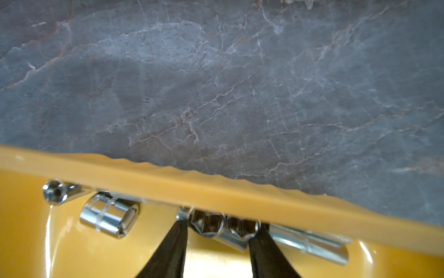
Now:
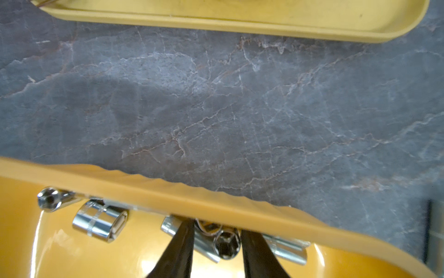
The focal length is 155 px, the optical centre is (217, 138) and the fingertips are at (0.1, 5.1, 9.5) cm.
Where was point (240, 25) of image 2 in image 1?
out of view
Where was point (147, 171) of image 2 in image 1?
[157, 159]
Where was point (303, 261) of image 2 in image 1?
[344, 261]
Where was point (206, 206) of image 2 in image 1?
[225, 194]
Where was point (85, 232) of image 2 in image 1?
[93, 227]
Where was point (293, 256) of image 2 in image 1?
[331, 255]
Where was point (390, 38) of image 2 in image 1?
out of view
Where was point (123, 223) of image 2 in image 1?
[134, 218]
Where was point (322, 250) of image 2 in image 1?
[370, 247]
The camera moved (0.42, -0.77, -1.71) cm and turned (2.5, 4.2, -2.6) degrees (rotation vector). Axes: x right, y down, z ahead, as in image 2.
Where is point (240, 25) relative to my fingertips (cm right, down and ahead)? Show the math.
Match in image 1: out of view, so can't triangulate
Depth by eye: about 11.8 cm
Right of the camera: about 1.8 cm
Down from the camera: about -8.0 cm
From the fingertips = (right, down, depth) - fingertips = (1.8, -8.0, 11.8) - (0.1, 5.1, 9.5) = (1.7, -13.1, 2.3) cm
Between the fingers? no
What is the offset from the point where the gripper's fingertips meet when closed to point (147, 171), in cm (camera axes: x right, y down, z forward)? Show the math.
Match in image 1: (157, 159)
Lens distortion: small
Corrected for the turn = (157, 159) rotated by (-2.5, -4.2, 2.6) degrees = (142, 164)
Disparity in y = 164 - 171 = -7 px, too small to triangulate
Depth by eye: about 12.2 cm
Right of the camera: about -5.5 cm
Down from the camera: about 2.4 cm
From the fingertips = (right, down, depth) - fingertips = (-5.5, 2.4, 12.2) - (0.1, 5.1, 9.5) = (-5.6, -2.7, 2.7) cm
Between the fingers? no
